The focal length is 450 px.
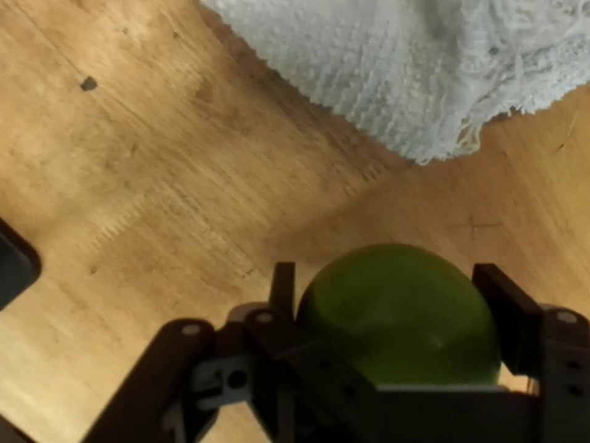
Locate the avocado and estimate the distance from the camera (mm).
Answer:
(399, 320), 128 mm

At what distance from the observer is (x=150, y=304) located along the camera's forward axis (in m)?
0.201

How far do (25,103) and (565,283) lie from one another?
238 millimetres

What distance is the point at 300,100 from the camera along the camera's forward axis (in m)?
0.174

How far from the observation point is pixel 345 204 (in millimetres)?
187

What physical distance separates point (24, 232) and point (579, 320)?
203mm

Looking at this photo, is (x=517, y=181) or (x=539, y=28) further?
(x=517, y=181)

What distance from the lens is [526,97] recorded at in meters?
0.150

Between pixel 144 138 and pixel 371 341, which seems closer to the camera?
pixel 371 341

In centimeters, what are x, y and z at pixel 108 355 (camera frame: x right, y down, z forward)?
(-8.6, 6.2, 20.9)

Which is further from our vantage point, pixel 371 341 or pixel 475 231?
pixel 475 231

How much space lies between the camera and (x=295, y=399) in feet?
0.319

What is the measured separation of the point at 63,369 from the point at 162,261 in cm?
7.4

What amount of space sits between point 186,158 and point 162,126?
0.050 feet

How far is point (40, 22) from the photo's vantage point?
166 mm

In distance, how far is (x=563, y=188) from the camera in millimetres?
187

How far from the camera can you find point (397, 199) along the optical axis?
187 millimetres

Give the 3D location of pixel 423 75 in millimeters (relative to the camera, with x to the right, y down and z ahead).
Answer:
(37, -42, 130)
